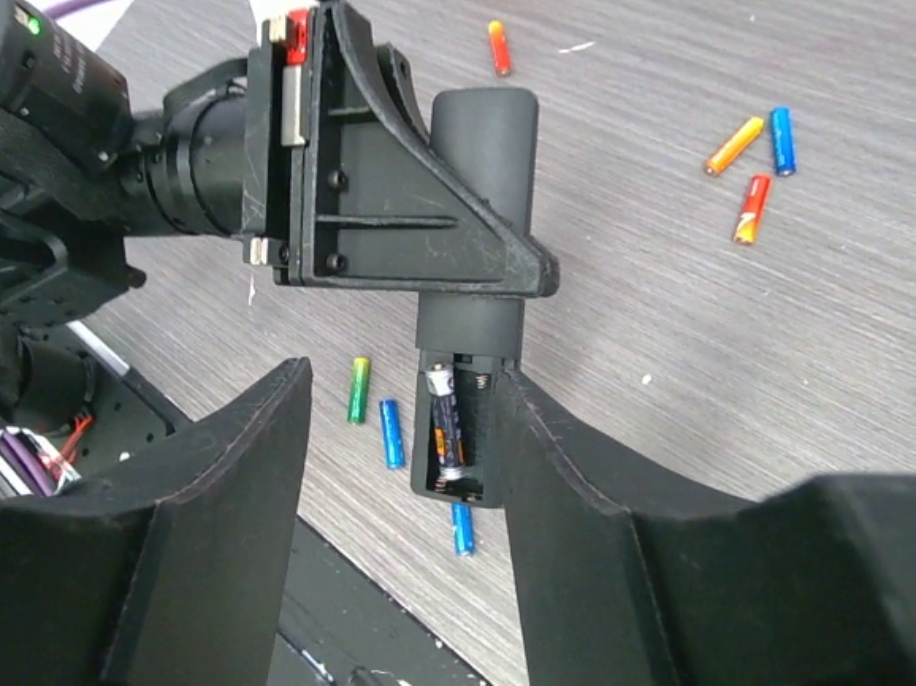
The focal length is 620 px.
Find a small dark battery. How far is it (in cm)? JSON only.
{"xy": [449, 444], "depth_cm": 22.0}
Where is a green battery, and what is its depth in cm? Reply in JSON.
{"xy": [362, 365], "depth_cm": 40.6}
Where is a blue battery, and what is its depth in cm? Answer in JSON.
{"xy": [780, 122], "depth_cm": 37.0}
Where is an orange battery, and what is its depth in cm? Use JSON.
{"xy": [745, 235], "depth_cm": 35.7}
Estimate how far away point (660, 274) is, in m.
0.374
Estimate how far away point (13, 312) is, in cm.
28.5
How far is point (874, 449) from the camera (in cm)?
31.5
